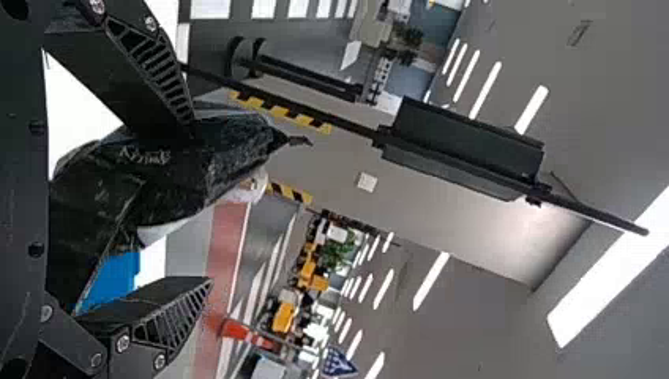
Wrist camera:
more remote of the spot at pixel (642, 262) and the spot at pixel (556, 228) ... spot at pixel (556, 228)
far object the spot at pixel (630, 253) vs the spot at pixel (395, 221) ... spot at pixel (395, 221)
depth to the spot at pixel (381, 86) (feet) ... 38.9
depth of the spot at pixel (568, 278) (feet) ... 7.7
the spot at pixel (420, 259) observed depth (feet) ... 20.3
